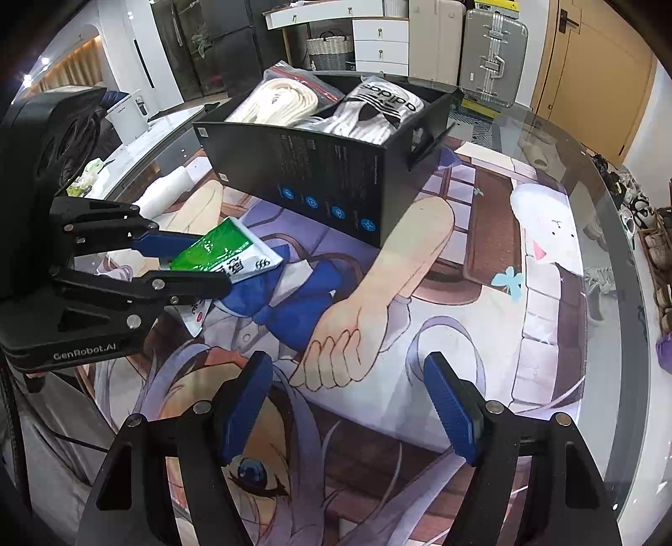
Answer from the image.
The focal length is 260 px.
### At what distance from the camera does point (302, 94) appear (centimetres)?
about 16.7 cm

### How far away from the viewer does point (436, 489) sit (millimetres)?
about 93 mm

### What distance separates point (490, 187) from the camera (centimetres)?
about 18.9 cm

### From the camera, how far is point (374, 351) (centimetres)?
about 13.1 cm

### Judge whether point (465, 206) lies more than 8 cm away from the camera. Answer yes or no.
yes

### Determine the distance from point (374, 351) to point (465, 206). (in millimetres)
about 133 mm

